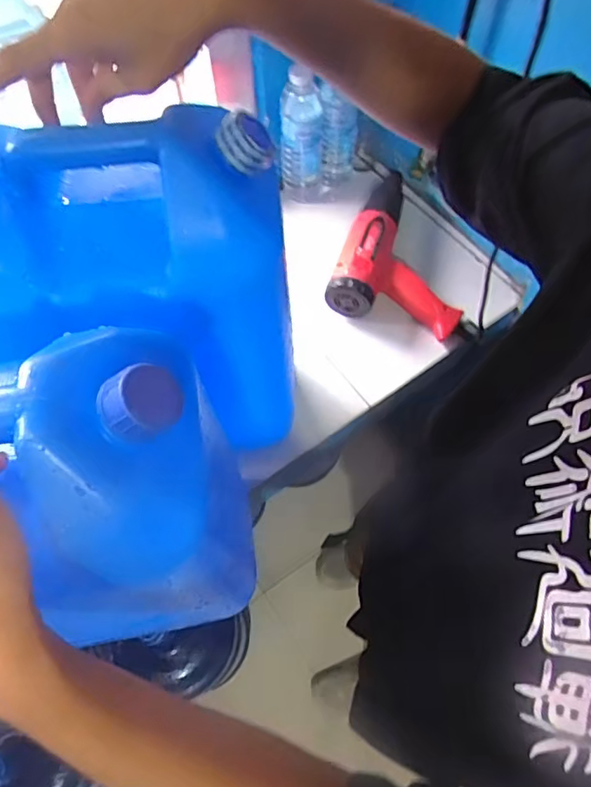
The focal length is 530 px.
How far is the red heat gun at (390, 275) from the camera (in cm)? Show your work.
Edges: (389, 171), (465, 338)
Actual span ~ 27.6 cm
Apparent span = sqrt((465 - 389)**2 + (338 - 171)**2) = 183 px
Depth = focal length * actual span / apparent span = 530 * 27.6 / 183 = 79.9 cm
